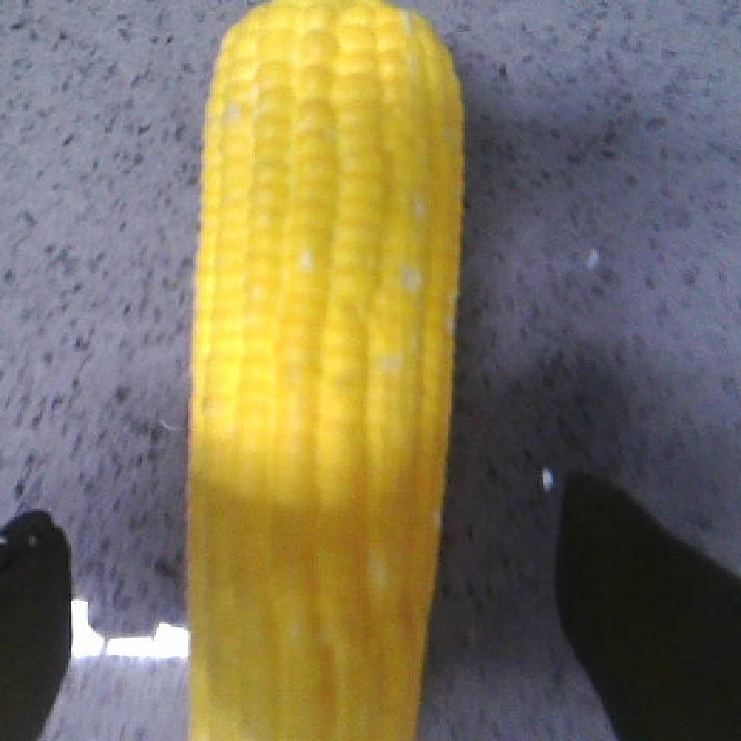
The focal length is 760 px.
(1) How much reach is still needed along the approach axis to get level with the corn?
Solution: 23 mm
(2) Find the gripper displacement, left-right and up-down in the camera view, that aligns it with the corn.
Solution: right: 0 mm, up: 27 mm
